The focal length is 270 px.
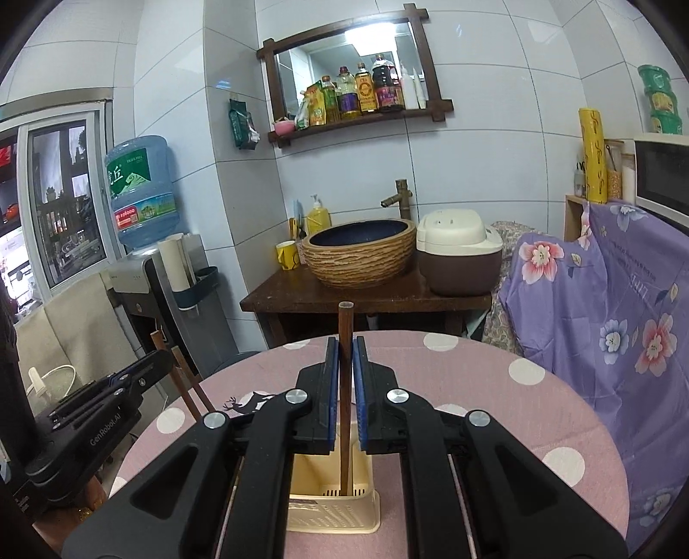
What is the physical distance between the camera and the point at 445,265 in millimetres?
601

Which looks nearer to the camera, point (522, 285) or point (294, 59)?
point (522, 285)

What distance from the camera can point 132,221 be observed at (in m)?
0.648

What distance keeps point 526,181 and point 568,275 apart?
0.545 meters

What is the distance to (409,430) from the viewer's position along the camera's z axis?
6.1 centimetres

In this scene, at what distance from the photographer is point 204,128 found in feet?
2.296

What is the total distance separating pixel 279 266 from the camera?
1.112 m

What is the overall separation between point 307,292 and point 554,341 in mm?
746

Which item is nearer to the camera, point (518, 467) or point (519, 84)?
point (518, 467)

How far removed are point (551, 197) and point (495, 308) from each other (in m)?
0.668

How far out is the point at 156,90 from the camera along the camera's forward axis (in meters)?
0.668

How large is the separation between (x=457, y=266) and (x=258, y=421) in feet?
1.979

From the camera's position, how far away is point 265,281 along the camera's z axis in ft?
3.284

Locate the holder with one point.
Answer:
[331,511]

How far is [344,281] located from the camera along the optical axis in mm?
772

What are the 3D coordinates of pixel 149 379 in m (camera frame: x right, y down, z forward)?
(-0.126, 0.065, 0.127)

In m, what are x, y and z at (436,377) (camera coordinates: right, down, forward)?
(0.155, 0.170, 0.410)

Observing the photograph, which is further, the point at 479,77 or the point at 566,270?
the point at 479,77
